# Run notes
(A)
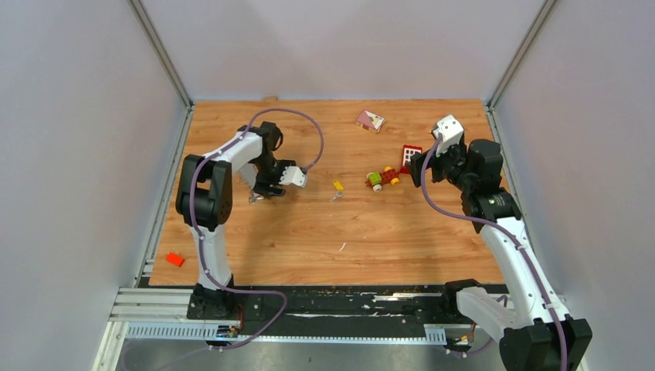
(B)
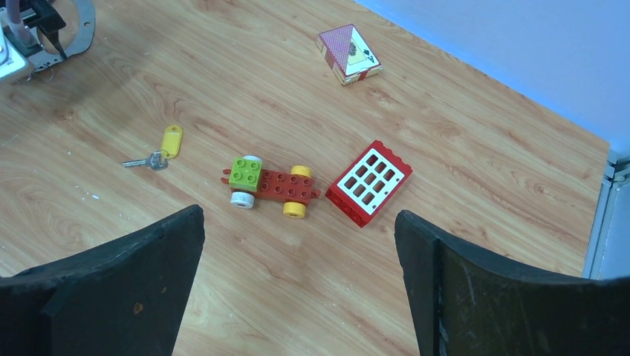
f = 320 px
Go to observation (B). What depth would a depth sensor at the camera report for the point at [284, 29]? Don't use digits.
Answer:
Twenty inches
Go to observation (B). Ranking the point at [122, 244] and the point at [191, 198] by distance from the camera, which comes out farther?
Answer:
The point at [191, 198]
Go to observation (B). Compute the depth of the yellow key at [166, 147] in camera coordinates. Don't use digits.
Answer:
Sixteen inches
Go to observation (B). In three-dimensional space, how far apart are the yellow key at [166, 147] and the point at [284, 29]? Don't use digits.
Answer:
Ten inches
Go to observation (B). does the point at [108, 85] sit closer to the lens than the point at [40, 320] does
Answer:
No
